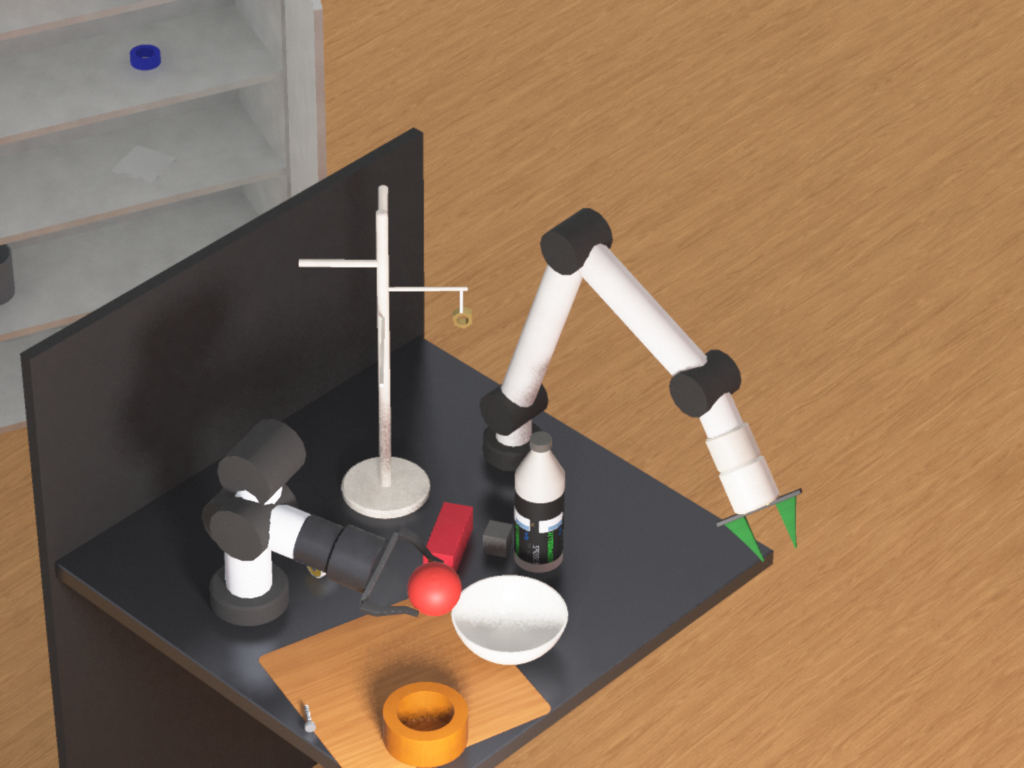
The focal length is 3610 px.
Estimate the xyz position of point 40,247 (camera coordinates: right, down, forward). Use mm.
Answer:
(-843, -244, 6449)

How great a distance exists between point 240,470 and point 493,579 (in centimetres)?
40.3

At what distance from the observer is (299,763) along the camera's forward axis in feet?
18.719

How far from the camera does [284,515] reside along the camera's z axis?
475.7 cm

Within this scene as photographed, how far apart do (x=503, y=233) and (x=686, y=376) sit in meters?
2.052

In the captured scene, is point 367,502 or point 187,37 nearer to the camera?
point 367,502

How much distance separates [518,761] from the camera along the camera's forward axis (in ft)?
18.879

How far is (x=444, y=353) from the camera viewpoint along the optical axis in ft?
17.671

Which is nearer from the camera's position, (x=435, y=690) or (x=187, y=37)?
(x=435, y=690)

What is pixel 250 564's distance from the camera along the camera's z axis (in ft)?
15.971

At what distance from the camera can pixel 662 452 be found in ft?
20.866

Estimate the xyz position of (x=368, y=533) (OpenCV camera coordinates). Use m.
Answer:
(-0.189, 0.197, 4.754)

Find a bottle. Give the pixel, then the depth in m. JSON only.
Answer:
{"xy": [539, 508], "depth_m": 4.932}

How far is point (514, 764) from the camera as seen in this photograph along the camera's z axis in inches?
226.34

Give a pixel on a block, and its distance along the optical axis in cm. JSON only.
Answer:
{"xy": [451, 533], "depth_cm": 500.3}

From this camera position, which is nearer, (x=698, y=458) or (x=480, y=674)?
(x=480, y=674)

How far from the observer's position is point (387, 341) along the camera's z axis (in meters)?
4.961

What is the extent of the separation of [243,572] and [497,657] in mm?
368

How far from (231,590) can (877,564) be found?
1583mm
